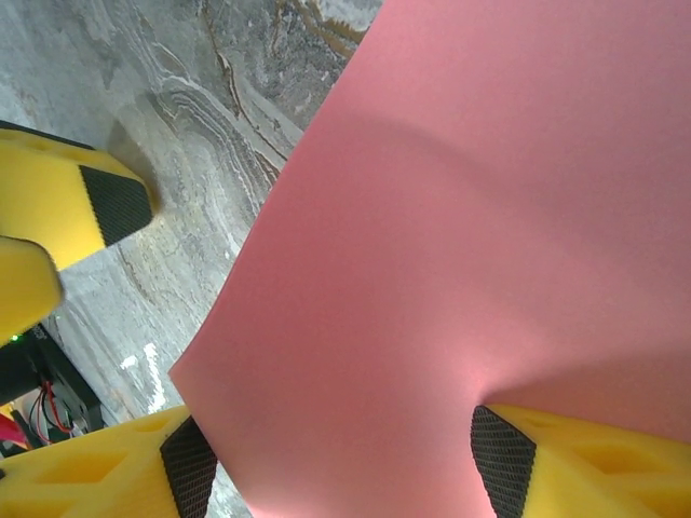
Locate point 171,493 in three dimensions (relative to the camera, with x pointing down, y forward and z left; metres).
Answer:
(0.040, 0.072, 0.030)

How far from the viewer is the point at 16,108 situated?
201mm

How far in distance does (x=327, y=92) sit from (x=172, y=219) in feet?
0.28

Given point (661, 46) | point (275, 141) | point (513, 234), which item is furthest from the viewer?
point (275, 141)

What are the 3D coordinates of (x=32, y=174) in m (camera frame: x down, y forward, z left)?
(-0.028, 0.136, 0.102)

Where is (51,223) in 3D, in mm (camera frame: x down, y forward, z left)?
(-12, 142, 101)

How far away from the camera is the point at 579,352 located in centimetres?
7.3

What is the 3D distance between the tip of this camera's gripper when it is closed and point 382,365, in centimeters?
1.4

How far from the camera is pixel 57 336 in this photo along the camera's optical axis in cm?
33.2

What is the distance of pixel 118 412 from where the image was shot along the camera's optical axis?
302mm

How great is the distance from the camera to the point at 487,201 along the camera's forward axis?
0.241 ft

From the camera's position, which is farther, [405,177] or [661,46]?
[405,177]

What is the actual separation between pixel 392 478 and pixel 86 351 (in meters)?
0.27

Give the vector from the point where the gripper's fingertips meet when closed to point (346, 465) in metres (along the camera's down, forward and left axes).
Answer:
(0.017, 0.013, 0.001)

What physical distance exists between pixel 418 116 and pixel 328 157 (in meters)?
0.02

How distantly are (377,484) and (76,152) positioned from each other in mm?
145

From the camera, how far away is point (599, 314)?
69mm

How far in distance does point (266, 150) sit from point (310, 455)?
7.6 centimetres

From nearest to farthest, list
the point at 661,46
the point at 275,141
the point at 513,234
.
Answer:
the point at 661,46
the point at 513,234
the point at 275,141

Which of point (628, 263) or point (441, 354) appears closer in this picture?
point (628, 263)

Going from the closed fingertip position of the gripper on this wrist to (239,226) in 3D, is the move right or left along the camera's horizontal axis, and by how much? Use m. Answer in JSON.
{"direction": "left", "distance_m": 0.032}

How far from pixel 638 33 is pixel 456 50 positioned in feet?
0.08

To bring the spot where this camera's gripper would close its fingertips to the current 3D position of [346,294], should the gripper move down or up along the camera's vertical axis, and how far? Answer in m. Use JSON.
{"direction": "up", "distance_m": 0.027}

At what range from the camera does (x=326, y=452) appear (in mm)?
106

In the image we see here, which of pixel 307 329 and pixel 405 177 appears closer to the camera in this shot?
pixel 405 177

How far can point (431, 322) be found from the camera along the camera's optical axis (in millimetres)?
89

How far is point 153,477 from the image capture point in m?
0.07
